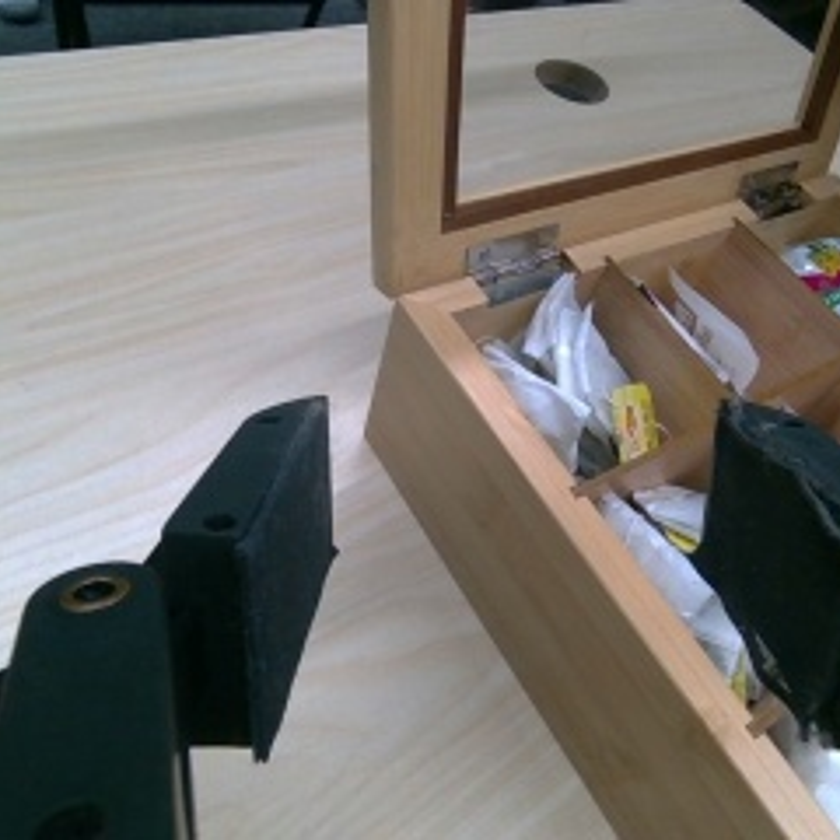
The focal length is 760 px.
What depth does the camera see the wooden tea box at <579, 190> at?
10.1 inches
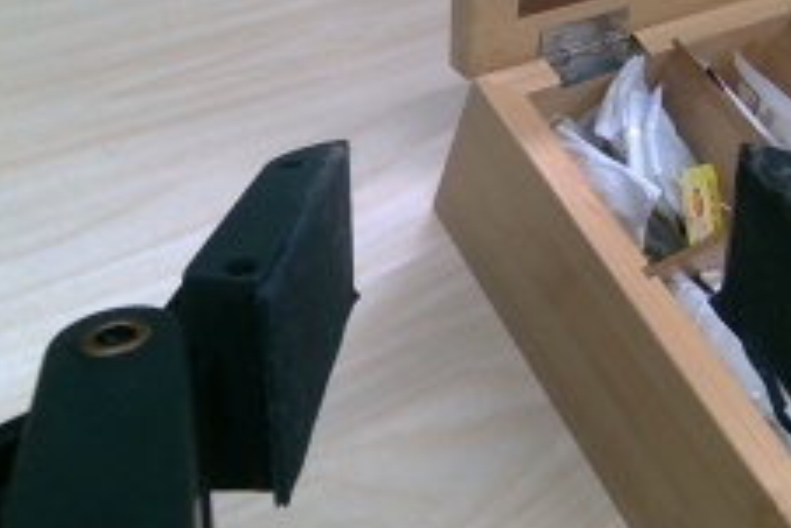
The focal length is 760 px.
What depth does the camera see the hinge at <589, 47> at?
10.2 inches
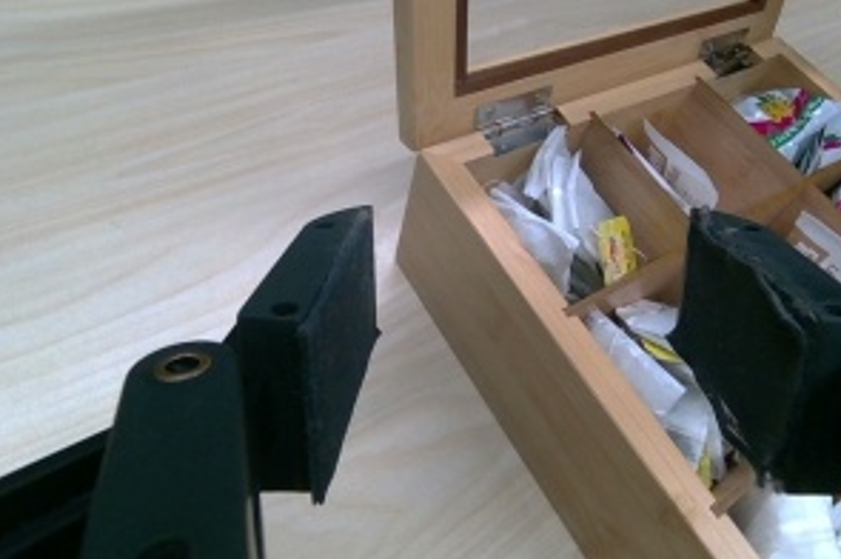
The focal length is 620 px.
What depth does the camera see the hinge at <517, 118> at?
9.8 inches
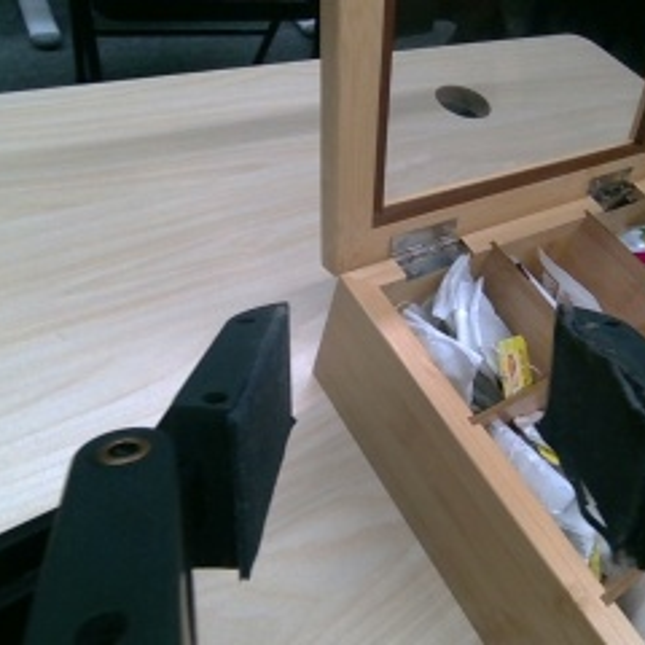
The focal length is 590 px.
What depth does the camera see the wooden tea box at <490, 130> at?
10.5 inches
